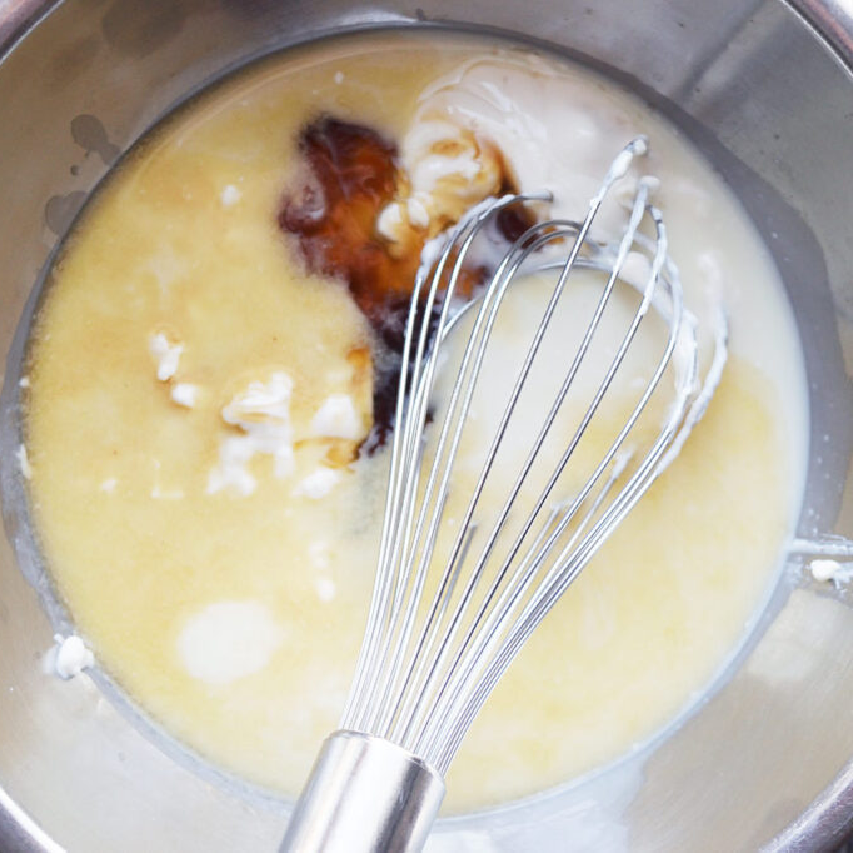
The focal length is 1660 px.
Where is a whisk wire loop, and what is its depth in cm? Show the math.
Position in the image: (527, 513)
Opposite edges: (398, 743), (644, 144)
Span in pixels = √((644 − 398)² + (743 − 144)²) = 648 px
Physical span ≈ 13.5 cm
Distance from the camera = focal length × physical span ÷ span in pixels = 1660 × 13.5 ÷ 648 = 34.6 cm
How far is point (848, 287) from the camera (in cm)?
35.2
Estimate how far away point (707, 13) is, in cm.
34.0
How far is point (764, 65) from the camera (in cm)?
33.9
